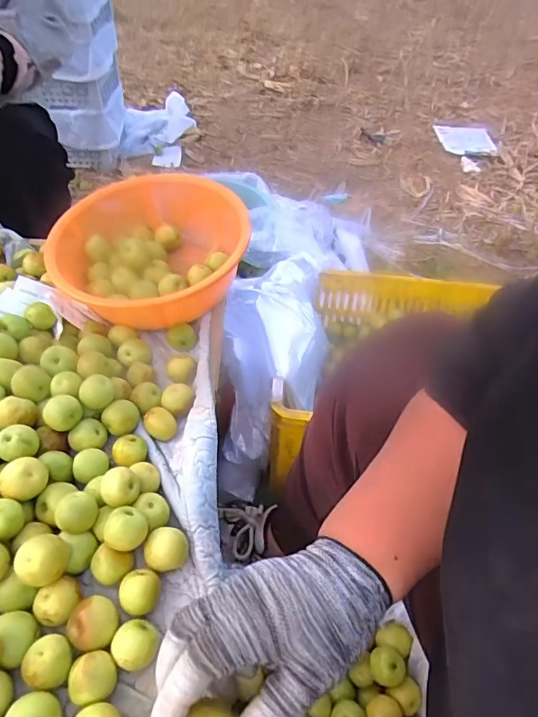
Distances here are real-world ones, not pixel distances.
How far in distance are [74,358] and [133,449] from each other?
138mm

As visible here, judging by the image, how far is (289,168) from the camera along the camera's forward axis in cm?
208.1

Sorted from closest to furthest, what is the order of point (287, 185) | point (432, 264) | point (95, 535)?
1. point (95, 535)
2. point (432, 264)
3. point (287, 185)

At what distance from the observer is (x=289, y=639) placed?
278 mm

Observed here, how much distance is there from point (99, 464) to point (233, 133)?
231.6 cm

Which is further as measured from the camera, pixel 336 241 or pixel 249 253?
pixel 336 241

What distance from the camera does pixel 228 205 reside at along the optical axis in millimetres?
677

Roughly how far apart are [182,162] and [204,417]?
6.051 ft

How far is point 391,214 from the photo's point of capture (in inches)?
68.02

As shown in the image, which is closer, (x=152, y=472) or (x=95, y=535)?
(x=95, y=535)

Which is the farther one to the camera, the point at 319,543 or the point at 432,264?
the point at 432,264

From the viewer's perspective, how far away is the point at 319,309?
949 millimetres

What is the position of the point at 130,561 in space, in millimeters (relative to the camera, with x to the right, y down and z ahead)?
(-120, 177, 413)

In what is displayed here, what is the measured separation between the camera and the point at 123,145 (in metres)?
2.209

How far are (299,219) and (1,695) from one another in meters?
0.949

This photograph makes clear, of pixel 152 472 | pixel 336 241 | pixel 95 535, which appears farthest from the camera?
pixel 336 241

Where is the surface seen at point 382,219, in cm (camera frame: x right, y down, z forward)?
(39.9, -48.6, 166.0)

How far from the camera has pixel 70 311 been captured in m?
0.600

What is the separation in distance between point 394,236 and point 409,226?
0.149 metres

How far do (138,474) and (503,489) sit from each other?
344 millimetres

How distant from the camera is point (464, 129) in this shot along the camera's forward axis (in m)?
2.399

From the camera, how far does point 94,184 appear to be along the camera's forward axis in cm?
187.2

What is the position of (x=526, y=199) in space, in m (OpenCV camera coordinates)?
(1.022, -0.633, 1.883)
